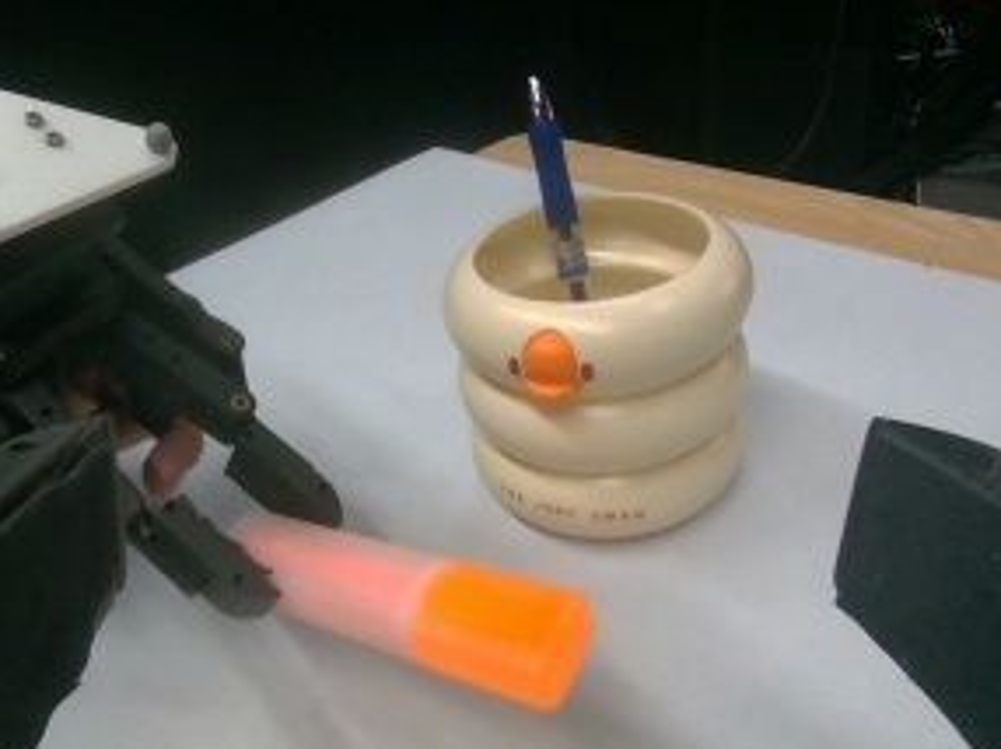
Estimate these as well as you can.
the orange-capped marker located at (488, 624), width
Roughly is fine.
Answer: 1 in
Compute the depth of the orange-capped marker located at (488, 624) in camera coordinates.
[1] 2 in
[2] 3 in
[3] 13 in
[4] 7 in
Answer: [4] 7 in
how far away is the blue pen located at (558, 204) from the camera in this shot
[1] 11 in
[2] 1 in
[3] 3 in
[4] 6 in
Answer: [1] 11 in
